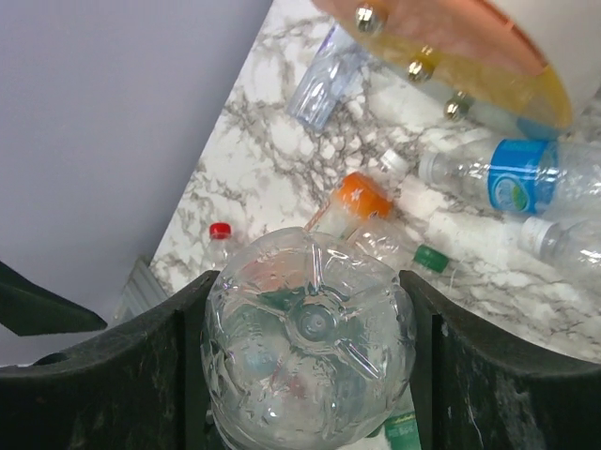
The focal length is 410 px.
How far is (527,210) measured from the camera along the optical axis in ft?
1.087

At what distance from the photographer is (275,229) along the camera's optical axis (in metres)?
0.594

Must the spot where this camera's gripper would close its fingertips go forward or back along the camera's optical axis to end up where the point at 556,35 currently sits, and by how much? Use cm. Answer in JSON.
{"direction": "forward", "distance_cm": 5.8}

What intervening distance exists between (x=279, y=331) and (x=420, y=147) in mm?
394

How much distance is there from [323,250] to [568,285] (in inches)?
12.21

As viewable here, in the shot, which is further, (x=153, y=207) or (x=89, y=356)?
(x=153, y=207)

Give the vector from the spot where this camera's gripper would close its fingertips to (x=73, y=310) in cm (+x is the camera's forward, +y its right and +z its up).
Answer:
(7.3, -12.3, -2.6)

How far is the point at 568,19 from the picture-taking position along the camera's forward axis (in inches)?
8.14

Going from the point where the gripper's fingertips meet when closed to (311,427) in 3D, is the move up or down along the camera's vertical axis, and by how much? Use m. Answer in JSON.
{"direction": "down", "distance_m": 0.035}

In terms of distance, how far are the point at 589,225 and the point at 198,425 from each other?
13.94 inches

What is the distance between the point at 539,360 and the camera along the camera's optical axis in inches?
2.60

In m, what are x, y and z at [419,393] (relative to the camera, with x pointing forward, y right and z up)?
(0.113, 0.034, -0.048)

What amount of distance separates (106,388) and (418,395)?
82mm

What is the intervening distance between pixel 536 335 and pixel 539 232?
0.095 m

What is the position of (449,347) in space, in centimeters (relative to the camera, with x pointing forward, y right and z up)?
(8.4, 3.1, -2.6)

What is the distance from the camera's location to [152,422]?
3.40 inches

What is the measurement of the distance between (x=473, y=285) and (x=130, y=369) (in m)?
0.371

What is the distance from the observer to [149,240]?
32.97 inches

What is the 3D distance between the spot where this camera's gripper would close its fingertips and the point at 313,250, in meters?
0.029

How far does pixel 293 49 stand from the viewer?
655 millimetres

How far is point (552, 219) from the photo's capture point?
0.324 m

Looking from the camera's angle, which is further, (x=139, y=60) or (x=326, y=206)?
(x=139, y=60)

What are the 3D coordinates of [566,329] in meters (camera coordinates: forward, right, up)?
(0.327, 0.226, -0.089)

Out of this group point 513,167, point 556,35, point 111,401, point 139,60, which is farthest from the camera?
point 139,60

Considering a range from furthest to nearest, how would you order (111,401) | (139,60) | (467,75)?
1. (139,60)
2. (467,75)
3. (111,401)

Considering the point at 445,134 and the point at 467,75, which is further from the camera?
the point at 445,134

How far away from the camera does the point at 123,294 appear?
0.854 meters
